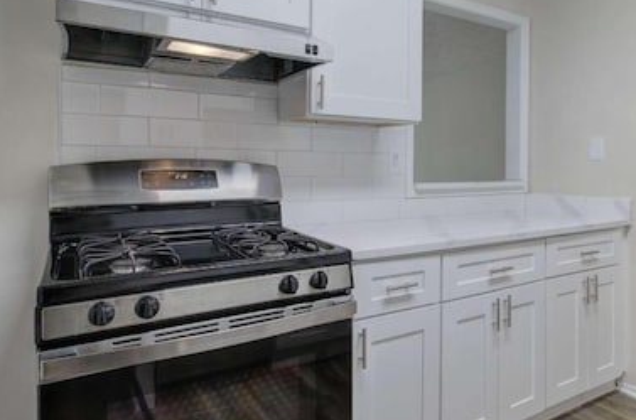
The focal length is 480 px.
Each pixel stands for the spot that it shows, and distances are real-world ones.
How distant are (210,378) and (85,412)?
28cm

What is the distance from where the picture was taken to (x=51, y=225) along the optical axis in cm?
171

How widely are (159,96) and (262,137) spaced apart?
438 mm

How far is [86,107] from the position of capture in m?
1.80

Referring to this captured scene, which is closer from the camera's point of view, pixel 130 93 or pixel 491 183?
pixel 130 93

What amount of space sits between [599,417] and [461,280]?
3.85ft

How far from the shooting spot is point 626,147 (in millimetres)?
2438

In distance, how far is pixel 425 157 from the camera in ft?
8.74

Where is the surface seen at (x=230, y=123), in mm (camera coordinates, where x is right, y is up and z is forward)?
(-358, 367, 2029)

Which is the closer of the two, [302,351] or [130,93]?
[302,351]

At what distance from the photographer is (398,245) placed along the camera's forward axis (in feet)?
5.69

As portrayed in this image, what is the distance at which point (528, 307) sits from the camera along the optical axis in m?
2.08

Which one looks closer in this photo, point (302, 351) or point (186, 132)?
point (302, 351)

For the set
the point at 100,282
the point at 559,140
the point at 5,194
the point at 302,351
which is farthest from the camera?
the point at 559,140

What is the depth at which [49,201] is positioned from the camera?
1.73 meters

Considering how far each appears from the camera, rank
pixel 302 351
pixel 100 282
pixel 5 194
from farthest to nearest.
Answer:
pixel 5 194
pixel 302 351
pixel 100 282

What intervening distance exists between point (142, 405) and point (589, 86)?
2711 millimetres

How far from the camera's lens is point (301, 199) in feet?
7.18

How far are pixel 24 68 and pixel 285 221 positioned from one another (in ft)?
3.62

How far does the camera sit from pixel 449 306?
6.10 feet

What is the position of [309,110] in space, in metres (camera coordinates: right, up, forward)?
(-0.03, 0.40, 1.87)

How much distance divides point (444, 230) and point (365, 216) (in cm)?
44

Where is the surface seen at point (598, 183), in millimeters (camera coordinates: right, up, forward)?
(1640, 157, 2612)
